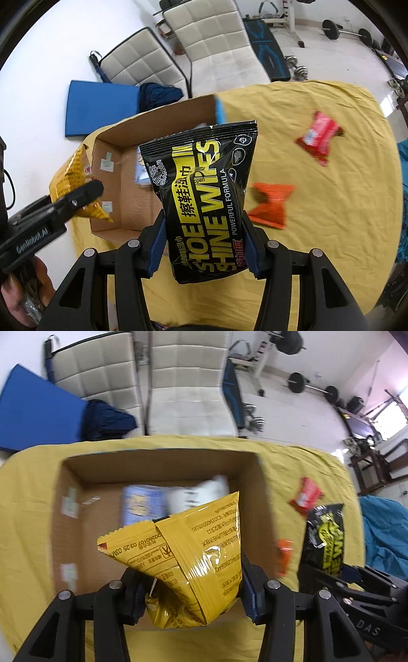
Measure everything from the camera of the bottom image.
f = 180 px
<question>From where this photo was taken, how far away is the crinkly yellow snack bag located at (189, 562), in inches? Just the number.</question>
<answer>2.9</answer>
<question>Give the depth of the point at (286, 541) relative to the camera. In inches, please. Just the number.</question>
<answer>14.0</answer>
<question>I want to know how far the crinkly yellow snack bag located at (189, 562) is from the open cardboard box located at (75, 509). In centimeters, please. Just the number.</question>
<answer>29.7</answer>
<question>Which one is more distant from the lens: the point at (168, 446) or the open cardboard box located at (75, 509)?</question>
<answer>point at (168, 446)</answer>
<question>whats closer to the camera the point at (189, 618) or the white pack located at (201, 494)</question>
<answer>point at (189, 618)</answer>
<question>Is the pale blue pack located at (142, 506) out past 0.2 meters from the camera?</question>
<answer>Yes</answer>
